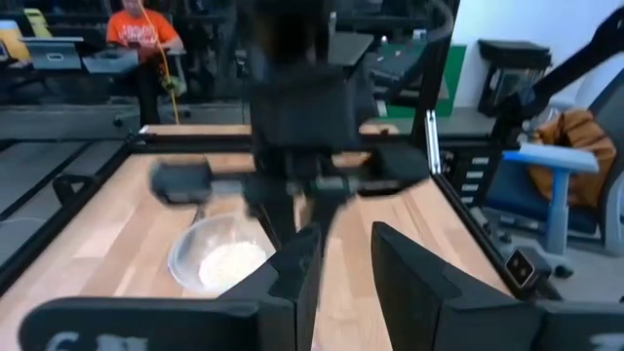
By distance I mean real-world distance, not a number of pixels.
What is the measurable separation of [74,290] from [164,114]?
2.724 metres

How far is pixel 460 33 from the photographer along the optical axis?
3.328 m

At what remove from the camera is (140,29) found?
2552mm

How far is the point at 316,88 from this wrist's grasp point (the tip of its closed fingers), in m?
0.093

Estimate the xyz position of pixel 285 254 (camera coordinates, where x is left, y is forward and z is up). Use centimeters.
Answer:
(0.7, 7.9, -1.9)

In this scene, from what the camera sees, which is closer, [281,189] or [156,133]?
[281,189]

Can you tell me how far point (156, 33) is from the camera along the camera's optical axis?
2.656 m

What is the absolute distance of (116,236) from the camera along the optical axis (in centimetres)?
53.3

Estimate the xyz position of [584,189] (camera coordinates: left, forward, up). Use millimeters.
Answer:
(-933, 1079, -37)

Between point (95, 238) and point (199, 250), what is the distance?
8.00 inches

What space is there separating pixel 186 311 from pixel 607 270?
1.474 metres

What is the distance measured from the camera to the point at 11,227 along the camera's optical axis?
184.6cm

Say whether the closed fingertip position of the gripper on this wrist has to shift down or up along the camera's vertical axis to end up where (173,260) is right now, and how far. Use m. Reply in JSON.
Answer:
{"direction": "down", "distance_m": 0.092}

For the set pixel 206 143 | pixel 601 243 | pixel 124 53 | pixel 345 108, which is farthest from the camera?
pixel 124 53

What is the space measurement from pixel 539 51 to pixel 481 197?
3.154 m

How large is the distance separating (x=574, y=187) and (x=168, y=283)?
4.244ft

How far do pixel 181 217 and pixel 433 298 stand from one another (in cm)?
58.7

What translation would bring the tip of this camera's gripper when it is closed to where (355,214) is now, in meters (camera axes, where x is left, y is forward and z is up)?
(-0.067, 0.493, -0.048)

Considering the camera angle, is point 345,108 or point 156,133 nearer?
point 345,108

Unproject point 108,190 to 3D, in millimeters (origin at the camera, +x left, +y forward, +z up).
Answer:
(426, 648, -24)

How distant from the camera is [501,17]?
3.206 m

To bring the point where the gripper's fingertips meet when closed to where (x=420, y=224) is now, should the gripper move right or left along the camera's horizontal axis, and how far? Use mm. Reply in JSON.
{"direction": "right", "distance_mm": 185}

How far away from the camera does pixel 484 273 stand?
0.483 metres

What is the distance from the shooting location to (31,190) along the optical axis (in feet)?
7.079

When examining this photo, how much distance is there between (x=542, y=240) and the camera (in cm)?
110.6

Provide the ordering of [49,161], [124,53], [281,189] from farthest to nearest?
[49,161], [124,53], [281,189]

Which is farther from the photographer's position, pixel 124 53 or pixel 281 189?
pixel 124 53
